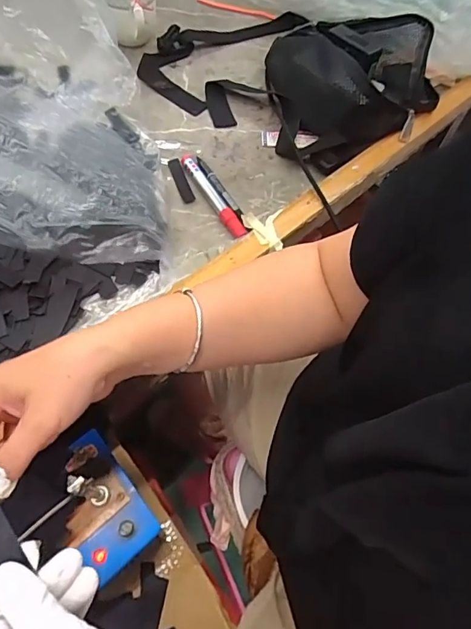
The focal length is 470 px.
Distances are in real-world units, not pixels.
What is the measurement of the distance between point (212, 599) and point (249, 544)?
0.07 meters

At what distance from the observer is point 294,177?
1.864ft

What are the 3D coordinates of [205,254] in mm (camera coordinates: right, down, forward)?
(-33, -69, 503)

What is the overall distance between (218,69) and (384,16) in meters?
0.25

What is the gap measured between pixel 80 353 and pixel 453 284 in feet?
0.75

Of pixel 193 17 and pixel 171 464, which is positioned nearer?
pixel 193 17

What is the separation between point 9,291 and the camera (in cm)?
44.5

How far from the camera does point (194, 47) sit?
662 millimetres

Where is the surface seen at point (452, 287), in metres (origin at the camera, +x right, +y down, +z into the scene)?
(0.111, -0.016, 0.245)

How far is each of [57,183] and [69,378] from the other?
0.833 ft

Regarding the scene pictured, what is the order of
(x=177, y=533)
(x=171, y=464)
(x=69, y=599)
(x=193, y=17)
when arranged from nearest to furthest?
(x=69, y=599), (x=177, y=533), (x=193, y=17), (x=171, y=464)

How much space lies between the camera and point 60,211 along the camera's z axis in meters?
0.46

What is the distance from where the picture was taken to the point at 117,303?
1.532 feet

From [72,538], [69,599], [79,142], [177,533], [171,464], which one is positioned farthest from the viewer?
[171,464]

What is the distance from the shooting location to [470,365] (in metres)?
0.23

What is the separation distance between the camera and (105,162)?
0.50 meters

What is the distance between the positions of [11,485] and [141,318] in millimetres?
132

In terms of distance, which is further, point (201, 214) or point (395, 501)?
point (201, 214)

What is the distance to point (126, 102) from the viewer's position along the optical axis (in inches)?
21.81

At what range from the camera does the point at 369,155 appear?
565 millimetres

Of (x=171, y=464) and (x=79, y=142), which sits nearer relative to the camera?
(x=79, y=142)

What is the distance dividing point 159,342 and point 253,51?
564 millimetres

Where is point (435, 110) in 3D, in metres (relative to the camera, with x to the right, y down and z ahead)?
(0.271, -0.279, 0.610)
